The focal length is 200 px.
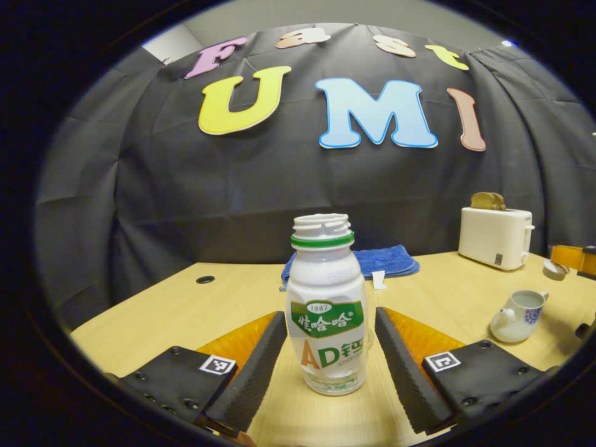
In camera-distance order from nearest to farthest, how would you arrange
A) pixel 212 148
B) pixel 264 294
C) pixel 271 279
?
pixel 264 294, pixel 271 279, pixel 212 148

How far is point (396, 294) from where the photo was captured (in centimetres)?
33.3

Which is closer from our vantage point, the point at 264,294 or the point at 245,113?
the point at 264,294

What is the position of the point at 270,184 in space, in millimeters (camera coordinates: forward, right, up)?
(569, -83, 129)

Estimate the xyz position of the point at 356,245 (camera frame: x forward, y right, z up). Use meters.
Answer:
(0.552, 0.167, -0.073)

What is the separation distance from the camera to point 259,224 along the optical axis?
592mm

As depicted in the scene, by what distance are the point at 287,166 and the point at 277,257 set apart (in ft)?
1.009

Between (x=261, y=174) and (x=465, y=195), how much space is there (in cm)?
65.0

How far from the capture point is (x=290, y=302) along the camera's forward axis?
0.391ft

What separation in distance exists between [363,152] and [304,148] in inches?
6.64

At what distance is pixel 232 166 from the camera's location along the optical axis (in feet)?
1.924

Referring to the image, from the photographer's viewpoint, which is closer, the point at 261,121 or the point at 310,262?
the point at 310,262

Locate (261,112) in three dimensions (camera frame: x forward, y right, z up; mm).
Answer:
(536, -130, 402)

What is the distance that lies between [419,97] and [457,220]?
49.0 centimetres

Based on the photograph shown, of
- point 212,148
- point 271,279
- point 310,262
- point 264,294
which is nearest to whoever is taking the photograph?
point 310,262

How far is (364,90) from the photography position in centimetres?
47.0

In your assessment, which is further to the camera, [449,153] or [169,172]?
[169,172]

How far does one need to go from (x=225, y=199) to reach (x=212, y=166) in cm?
14.3

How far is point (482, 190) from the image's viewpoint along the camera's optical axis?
440 millimetres

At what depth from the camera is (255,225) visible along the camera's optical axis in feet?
1.952

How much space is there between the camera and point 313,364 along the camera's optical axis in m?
0.114

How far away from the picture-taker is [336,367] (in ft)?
0.360

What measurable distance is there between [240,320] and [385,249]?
0.442 m
